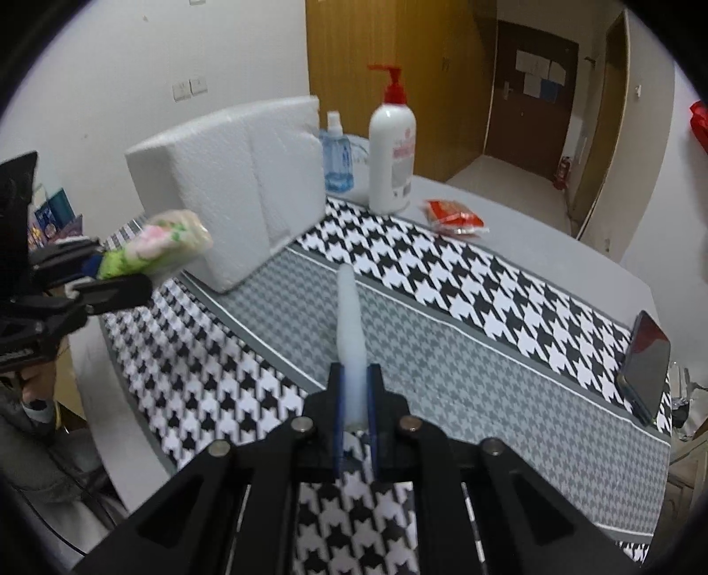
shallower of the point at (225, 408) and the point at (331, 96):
The point at (225, 408).
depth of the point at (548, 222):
183.8 centimeters.
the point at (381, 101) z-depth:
110.4 centimeters.
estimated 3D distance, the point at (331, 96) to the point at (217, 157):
150.0 centimeters.
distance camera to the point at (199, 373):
18.1 centimeters.
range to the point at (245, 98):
101.7 centimeters.
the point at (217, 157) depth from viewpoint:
17.5 centimeters.
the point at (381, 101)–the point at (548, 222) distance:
174.4 centimeters.
